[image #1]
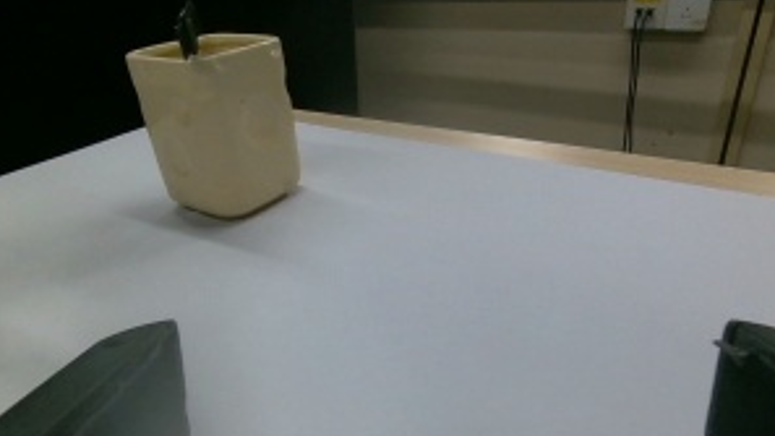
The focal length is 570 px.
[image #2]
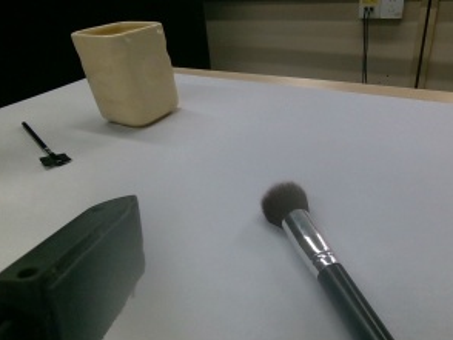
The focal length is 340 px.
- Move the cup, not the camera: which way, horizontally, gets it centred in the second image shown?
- Right
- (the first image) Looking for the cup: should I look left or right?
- Left
